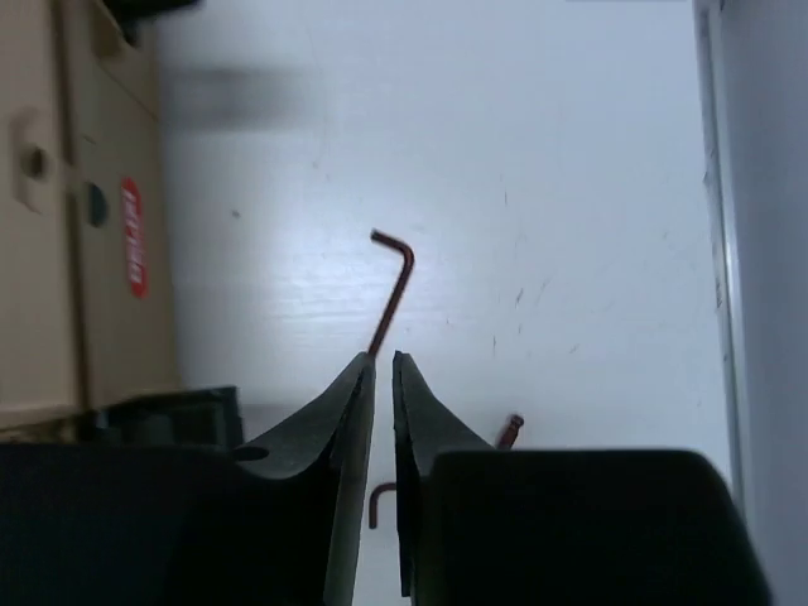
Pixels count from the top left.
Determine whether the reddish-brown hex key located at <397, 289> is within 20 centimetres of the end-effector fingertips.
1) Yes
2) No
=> 2
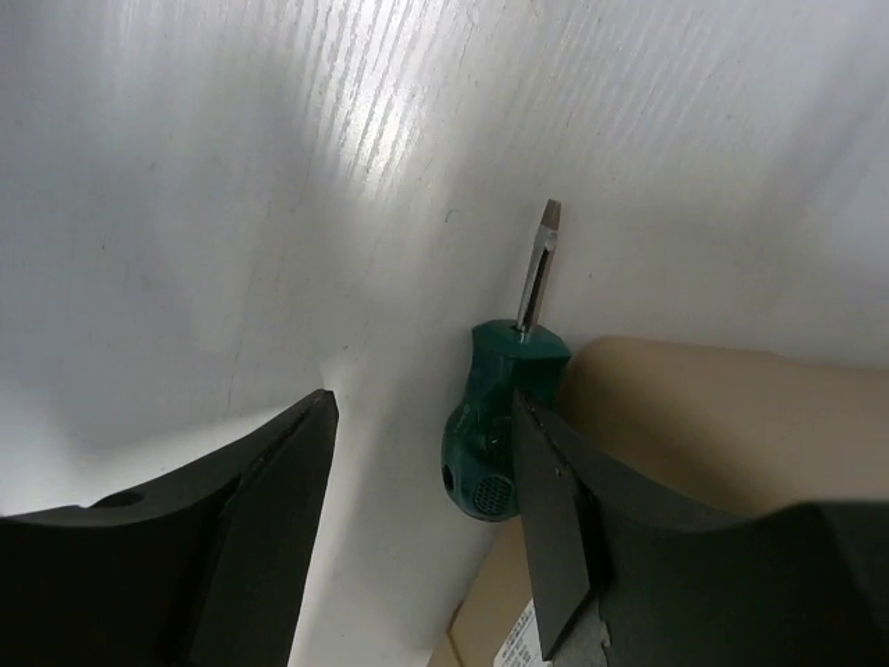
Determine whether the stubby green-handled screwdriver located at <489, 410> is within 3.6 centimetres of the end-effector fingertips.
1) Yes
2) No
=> 1
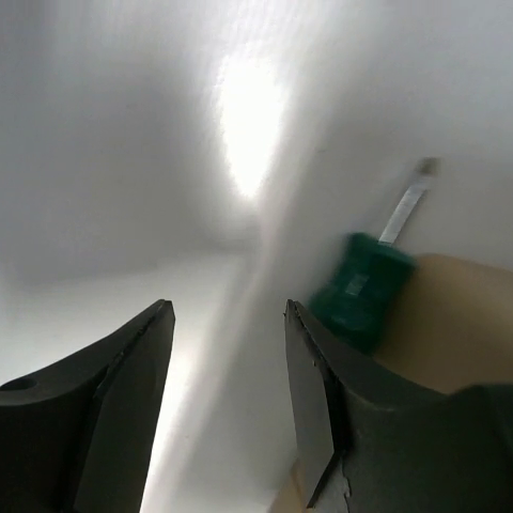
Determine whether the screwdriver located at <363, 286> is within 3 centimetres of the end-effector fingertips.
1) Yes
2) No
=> 2
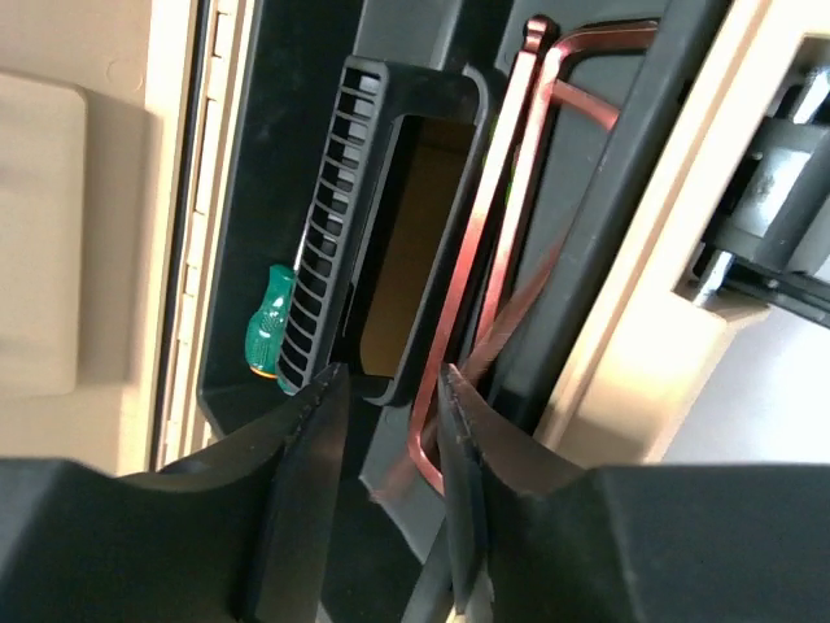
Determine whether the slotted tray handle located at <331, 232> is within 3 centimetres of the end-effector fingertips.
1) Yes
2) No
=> 2
